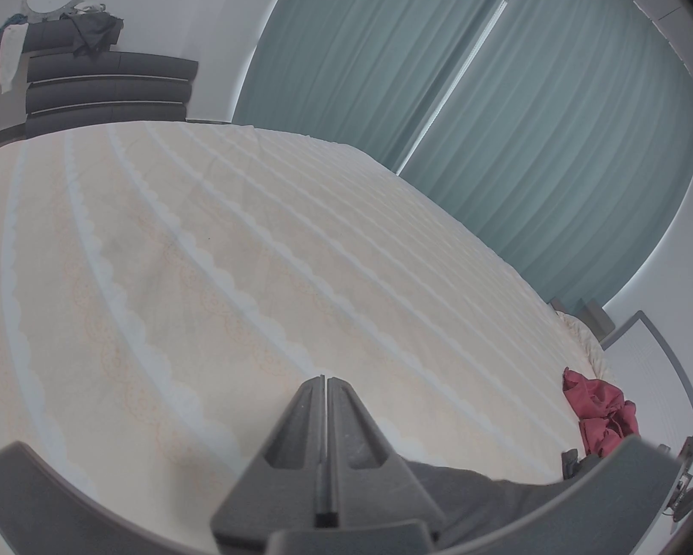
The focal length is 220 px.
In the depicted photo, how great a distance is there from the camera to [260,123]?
1633 mm

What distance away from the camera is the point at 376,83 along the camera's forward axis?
46.89 inches

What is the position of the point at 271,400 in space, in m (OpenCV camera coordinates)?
(-0.046, 0.078, 0.125)

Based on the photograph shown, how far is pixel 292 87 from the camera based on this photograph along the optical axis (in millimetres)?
1394

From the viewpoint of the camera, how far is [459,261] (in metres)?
0.556

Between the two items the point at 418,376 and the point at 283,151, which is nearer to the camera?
the point at 418,376

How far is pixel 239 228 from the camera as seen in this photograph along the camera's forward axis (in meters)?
0.217

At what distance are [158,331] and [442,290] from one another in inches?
15.07

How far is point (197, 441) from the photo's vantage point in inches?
3.41

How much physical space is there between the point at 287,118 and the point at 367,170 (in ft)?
4.256

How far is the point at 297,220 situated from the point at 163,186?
17.5cm

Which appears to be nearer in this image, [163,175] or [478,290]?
[163,175]

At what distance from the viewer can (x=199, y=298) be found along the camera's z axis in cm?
14.3

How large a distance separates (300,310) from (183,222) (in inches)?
5.75

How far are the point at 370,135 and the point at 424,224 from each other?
43.43 inches

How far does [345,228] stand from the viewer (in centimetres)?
34.3

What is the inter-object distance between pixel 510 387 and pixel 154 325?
0.425 meters

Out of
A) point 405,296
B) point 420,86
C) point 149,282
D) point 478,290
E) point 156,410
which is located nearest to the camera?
point 156,410

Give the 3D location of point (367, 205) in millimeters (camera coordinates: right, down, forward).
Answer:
(49, -160, 482)

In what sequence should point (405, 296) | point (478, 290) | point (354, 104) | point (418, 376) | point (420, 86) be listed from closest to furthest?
point (418, 376) < point (405, 296) < point (478, 290) < point (420, 86) < point (354, 104)

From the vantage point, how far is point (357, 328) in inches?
8.20

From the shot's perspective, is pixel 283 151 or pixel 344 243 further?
pixel 283 151

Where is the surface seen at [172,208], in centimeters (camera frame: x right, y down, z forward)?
(-18.1, -7.2, 18.4)
